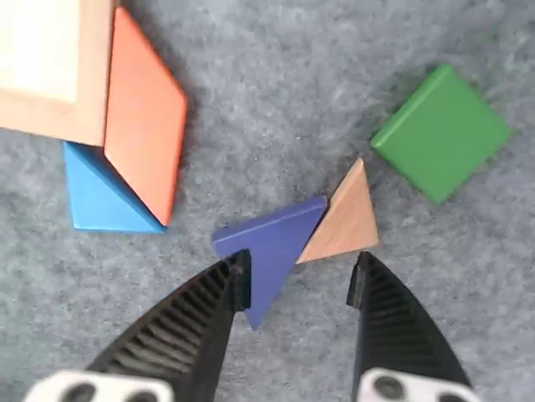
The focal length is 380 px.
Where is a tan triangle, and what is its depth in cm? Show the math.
Location: (347, 219)
Opposite edges: (327, 210), (378, 238)
Apparent size = sqrt((378 - 327)^2 + (238 - 210)^2) = 58 px
True size: about 2.3 cm
Distance = focal length * true size / apparent size = 380 * 2.3 / 58 = 15.1 cm
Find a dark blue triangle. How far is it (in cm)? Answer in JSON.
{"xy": [272, 246], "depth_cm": 15.3}
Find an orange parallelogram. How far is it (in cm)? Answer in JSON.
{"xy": [144, 151], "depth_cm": 13.7}
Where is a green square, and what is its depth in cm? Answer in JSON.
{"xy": [440, 131], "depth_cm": 13.4}
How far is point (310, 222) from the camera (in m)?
0.148
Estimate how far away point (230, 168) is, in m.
0.147
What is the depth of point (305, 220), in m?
0.147
